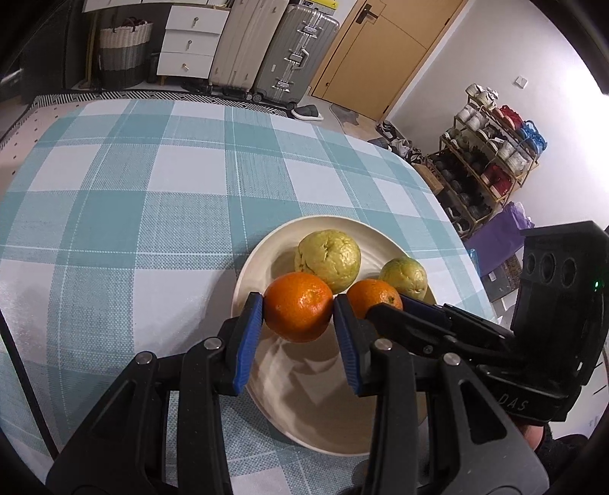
<question>Which is the more faraway one, the point at (397,304) or the point at (299,92)?</question>
<answer>The point at (299,92)</answer>
<question>Judging from the image, how far is the point at (299,92) from the point at (173,284)? A rough figure will do.</question>
<answer>Roughly 66 inches</answer>
<question>Is the point at (268,176) at less than 4 inches from the camera?</question>
<answer>No</answer>
<question>Which one is deeper in the image, the point at (334,269) or the point at (405,226)?</question>
<answer>The point at (405,226)</answer>
<question>What's farther from the viewpoint: the point at (173,284) or the point at (151,79)?</question>
<answer>The point at (151,79)</answer>
<question>How far does the point at (397,304) sit from the point at (268,176)? A rough figure will do.</question>
<answer>Roughly 7 inches</answer>
